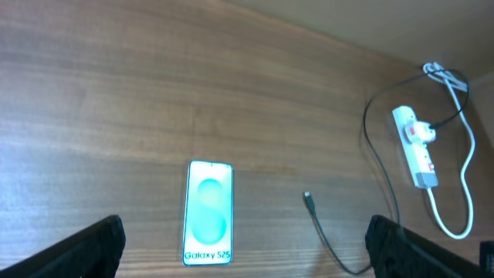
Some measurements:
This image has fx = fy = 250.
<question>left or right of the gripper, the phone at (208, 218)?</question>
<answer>left</answer>
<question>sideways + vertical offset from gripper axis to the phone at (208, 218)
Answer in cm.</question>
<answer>left by 5.5 cm; down by 18.7 cm</answer>
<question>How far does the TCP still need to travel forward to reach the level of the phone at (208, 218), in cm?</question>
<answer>20.0 cm</answer>
